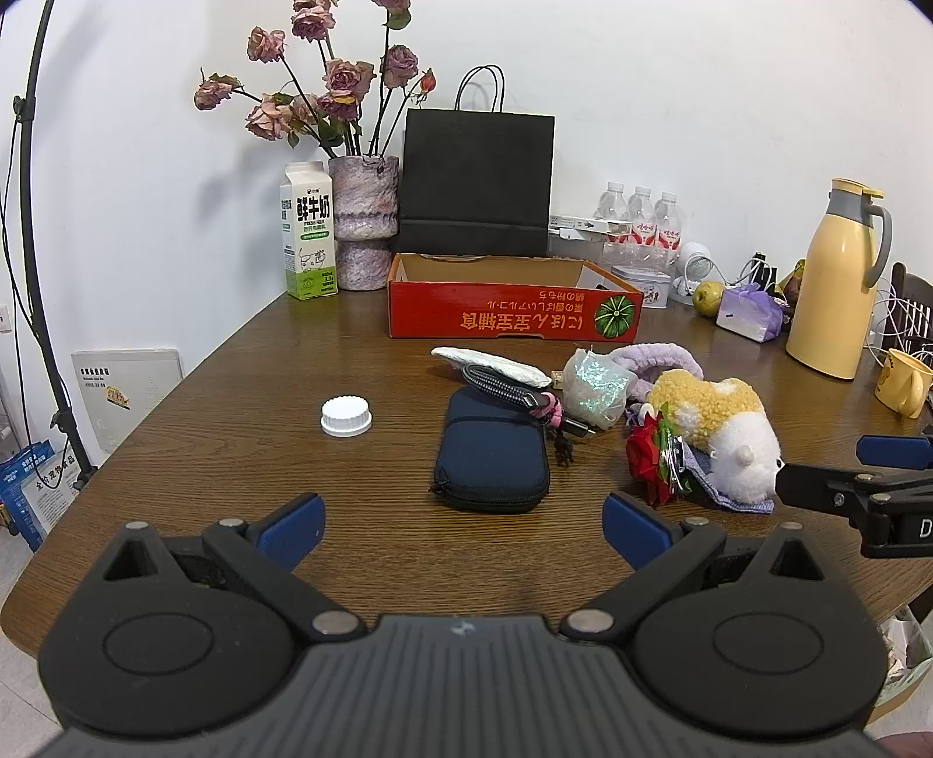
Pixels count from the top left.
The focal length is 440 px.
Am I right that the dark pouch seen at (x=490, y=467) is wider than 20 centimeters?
No.
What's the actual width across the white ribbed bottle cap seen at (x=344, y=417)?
3.9 centimeters.
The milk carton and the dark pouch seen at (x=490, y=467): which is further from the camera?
The milk carton.
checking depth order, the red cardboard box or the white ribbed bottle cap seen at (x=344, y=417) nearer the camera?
The white ribbed bottle cap.
